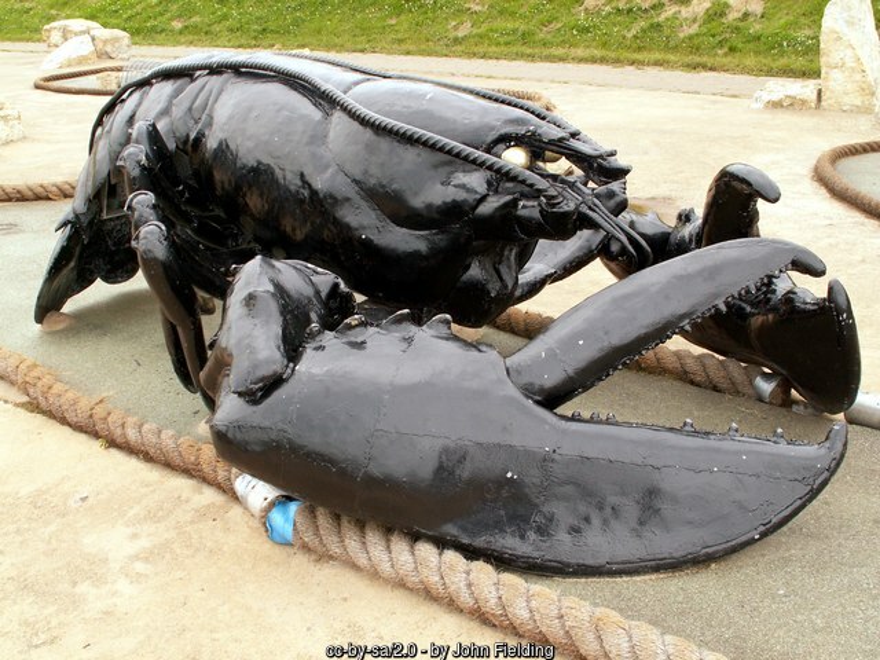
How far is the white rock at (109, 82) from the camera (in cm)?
1272.7
